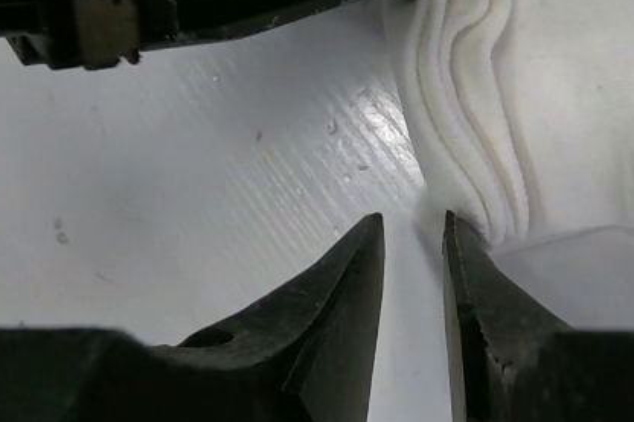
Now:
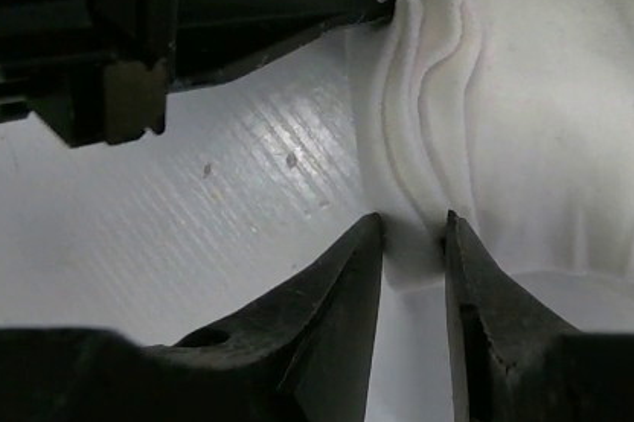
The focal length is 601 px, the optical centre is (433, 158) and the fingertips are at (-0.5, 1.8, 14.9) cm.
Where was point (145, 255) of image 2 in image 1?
[206, 214]
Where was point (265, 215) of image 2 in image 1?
[310, 178]
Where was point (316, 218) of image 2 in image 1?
[355, 181]
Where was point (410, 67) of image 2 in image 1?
[438, 34]
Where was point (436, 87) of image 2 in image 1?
[466, 52]
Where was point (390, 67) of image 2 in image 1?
[421, 36]
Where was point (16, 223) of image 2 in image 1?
[102, 183]
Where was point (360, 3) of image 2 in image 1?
out of view
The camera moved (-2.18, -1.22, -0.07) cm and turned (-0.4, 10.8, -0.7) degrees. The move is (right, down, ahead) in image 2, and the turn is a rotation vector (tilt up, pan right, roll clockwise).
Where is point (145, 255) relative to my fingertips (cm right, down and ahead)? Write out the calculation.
Match in image 1: (206, 214)
Lens distortion: small
With the camera's turn undone = (206, 214) rotated by (0.4, -10.8, 0.7) degrees = (64, 211)
Disparity in x = 64 − 145 = -81 px
Pixels from centre = 64 − 433 = -369 px
Depth = (focal length × move right − pixels from centre × move ahead) ÷ disparity = (601 × (-2.18) − (-369) × (-0.07)) ÷ (-81) = (-1310.18 − 25.83) ÷ (-81) = -1336.01 ÷ (-81) = 16.5 cm
Right of the camera = (x − centre x) × depth ÷ focal length = (145 − 433) × 16.5 ÷ 601 = -7.9 cm
Down from the camera = (y − centre y) × depth ÷ focal length = (255 − 158) × 16.5 ÷ 601 = 2.7 cm
Offset = (right, down, depth) − fingertips = (-7.9, 2.7, 16.5) − (-0.5, 1.8, 14.9) = (-7.4, 0.9, 1.6) cm
Between the fingers? no
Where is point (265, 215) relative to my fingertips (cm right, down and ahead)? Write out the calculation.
Match in image 1: (310, 178)
Lens distortion: small
With the camera's turn undone = (310, 178) rotated by (0.4, -10.8, 0.7) degrees = (186, 173)
Disparity in x = 186 − 265 = -79 px
Pixels from centre = 186 − 433 = -247 px
Depth = (focal length × move right − pixels from centre × move ahead) ÷ disparity = (601 × (-2.18) − (-247) × (-0.07)) ÷ (-79) = (-1310.18 − 17.29) ÷ (-79) = -1327.47 ÷ (-79) = 16.8 cm
Right of the camera = (x − centre x) × depth ÷ focal length = (265 − 433) × 16.8 ÷ 601 = -4.7 cm
Down from the camera = (y − centre y) × depth ÷ focal length = (215 − 158) × 16.8 ÷ 601 = 1.6 cm
Offset = (right, down, depth) − fingertips = (-4.7, 1.6, 16.8) − (-0.5, 1.8, 14.9) = (-4.2, -0.2, 1.9) cm
Between the fingers? maybe
